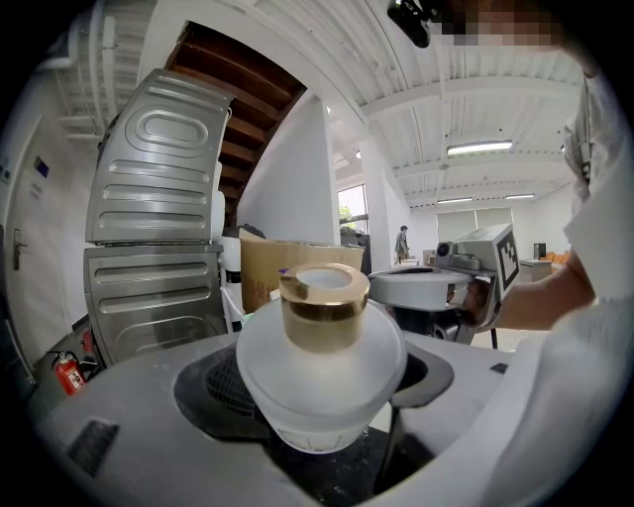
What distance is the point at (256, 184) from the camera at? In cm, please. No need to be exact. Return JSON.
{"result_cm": 187}
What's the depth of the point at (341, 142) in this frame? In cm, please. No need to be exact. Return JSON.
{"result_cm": 229}
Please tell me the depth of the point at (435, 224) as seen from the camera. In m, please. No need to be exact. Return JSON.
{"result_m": 4.69}
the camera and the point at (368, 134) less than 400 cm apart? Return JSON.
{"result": true}
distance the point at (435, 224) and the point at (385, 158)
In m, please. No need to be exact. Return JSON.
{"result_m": 3.86}
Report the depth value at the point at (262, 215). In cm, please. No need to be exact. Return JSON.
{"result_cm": 176}
